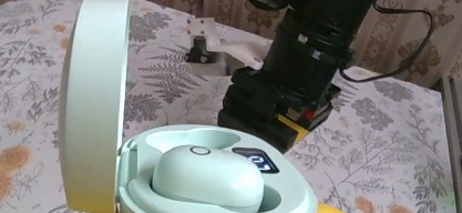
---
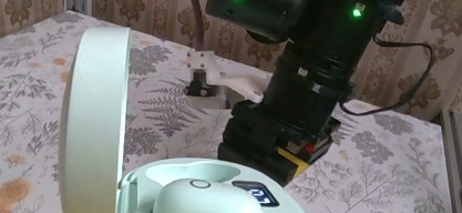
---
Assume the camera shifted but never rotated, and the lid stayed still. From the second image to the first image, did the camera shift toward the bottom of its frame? Yes
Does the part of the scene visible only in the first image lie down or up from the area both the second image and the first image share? Down
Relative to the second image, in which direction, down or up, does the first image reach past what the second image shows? Down
